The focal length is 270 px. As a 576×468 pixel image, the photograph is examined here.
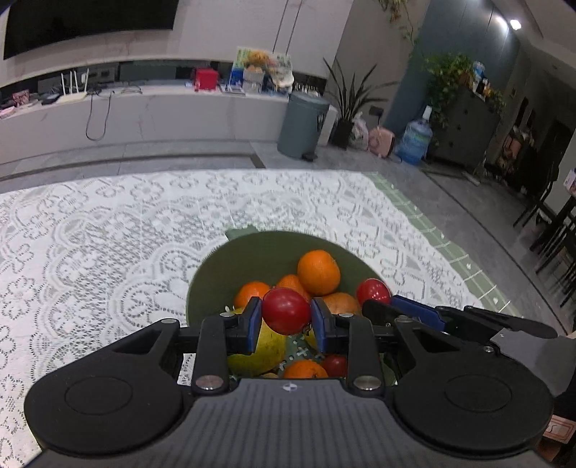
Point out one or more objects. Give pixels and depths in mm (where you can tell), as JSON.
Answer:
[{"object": "large yellow-green fruit", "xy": [266, 351], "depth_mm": 212}, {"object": "dark green round bowl", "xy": [259, 248], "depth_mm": 283}, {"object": "big round orange", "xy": [319, 273], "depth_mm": 268}, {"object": "glossy round red fruit", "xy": [286, 310], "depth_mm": 144}, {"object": "white lace tablecloth", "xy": [108, 234]}]

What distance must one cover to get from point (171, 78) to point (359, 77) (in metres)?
1.434

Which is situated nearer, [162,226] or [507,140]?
[162,226]

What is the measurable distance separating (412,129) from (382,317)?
2.487 meters

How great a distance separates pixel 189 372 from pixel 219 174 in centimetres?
38.2

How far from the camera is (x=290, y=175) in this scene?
0.571m

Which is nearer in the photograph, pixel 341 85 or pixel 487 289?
pixel 487 289

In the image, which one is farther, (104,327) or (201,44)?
(201,44)

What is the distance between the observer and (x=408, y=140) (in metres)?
2.207

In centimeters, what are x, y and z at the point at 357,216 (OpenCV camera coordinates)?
(13.3, -4.8, 51.3)

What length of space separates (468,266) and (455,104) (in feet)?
8.224

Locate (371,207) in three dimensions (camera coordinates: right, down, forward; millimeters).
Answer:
(175, -72, 555)

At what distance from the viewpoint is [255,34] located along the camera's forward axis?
139.3 cm

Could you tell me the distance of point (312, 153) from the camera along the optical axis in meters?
1.683

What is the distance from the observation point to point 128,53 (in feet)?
3.751

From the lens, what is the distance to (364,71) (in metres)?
1.849

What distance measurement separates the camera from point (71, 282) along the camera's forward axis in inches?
9.78

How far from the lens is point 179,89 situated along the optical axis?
1.356 metres
